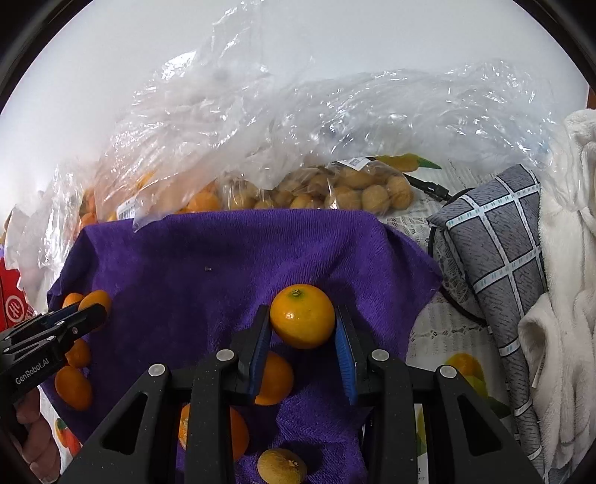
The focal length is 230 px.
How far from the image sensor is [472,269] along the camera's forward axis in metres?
0.109

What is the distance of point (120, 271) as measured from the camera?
17.9 cm

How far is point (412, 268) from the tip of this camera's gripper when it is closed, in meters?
0.072

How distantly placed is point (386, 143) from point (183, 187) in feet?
0.482

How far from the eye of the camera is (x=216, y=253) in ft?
0.533

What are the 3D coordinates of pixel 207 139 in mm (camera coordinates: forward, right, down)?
(159, -77, -92)

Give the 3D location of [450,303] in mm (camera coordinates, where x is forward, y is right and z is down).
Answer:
(130, 101, 34)

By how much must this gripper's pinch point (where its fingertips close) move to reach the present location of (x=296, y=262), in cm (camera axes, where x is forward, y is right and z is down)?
(1.0, -0.5, -3.1)

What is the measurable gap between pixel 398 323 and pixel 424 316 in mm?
44

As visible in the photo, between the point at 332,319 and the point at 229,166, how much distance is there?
12.1cm

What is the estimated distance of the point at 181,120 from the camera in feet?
0.553

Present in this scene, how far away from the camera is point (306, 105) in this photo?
0.110 m

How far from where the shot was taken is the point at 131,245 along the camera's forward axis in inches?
7.05

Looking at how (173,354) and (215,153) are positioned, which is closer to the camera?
(173,354)

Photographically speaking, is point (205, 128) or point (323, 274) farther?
point (205, 128)

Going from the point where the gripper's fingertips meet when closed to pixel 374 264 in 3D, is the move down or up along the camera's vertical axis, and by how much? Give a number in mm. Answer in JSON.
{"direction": "up", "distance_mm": 30}

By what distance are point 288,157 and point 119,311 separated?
0.193m

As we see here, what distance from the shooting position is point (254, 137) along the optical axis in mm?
143

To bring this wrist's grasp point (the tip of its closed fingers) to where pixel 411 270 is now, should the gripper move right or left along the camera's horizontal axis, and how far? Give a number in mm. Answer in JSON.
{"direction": "right", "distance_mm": 65}

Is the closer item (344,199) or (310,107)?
(310,107)

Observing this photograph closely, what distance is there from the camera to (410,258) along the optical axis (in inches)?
5.10

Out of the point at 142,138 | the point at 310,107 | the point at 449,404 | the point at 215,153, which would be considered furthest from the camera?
the point at 142,138

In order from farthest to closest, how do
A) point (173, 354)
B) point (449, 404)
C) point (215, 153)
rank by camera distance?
point (215, 153), point (173, 354), point (449, 404)

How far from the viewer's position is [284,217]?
0.460 ft

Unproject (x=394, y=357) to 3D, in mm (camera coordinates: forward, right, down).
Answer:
(73, 34, 38)

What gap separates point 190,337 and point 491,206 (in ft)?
0.731

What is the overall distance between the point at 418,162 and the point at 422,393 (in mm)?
225
